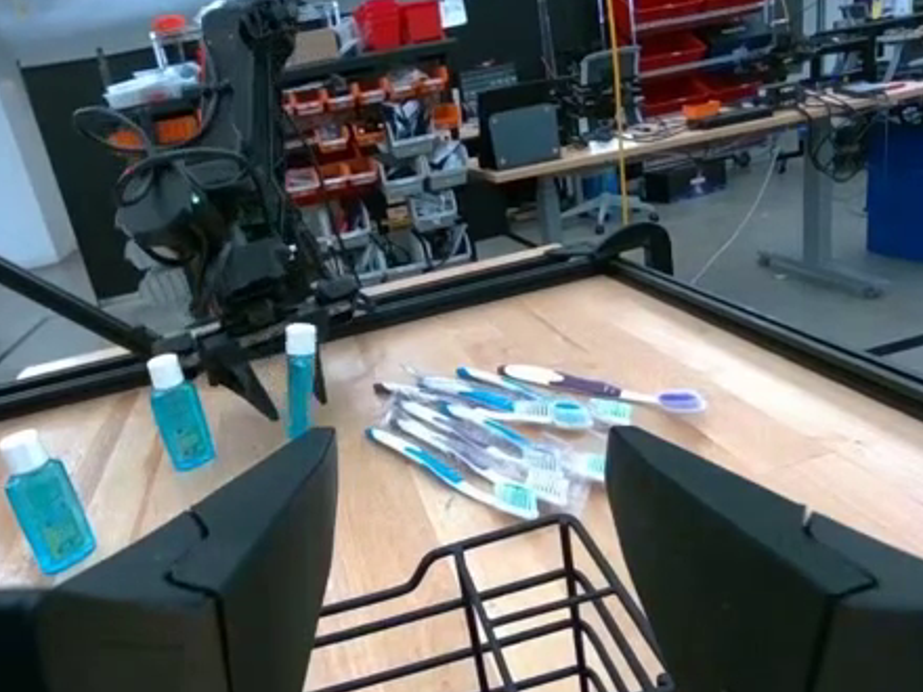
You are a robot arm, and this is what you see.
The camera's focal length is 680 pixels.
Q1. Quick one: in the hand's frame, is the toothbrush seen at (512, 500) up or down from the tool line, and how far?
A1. 6.9 in down.

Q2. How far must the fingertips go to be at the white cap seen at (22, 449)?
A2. 15.4 in.

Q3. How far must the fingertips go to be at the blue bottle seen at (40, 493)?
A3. 15.6 in.

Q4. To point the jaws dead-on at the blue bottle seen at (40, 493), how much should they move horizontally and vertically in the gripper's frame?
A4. 9.4 in to the left and 7.2 in down.

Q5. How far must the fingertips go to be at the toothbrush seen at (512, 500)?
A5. 12.0 in.

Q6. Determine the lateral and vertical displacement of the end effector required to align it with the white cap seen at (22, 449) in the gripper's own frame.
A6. 9.7 in to the left and 6.0 in down.

